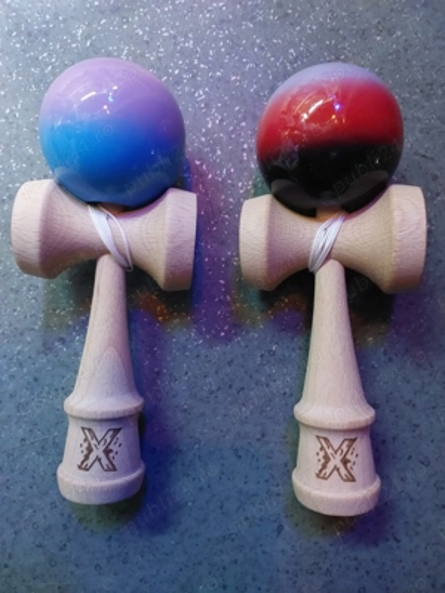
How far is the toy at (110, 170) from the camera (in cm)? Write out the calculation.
Edges: (104, 57), (104, 503)
Real size ≈ 19.0 cm
Size in the image = 503 − 57 = 446 px
Focal length ≈ 480 px
Depth = focal length × real size ÷ size in the image = 480 × 19.0 ÷ 446 = 20.4 cm
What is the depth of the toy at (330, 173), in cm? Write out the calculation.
Edges: (378, 79), (295, 497)
Real size ≈ 17.9 cm
Size in the image = √((378 − 295)² + (497 − 79)²) = 426 px
Depth = focal length × real size ÷ size in the image = 480 × 17.9 ÷ 426 = 20.2 cm
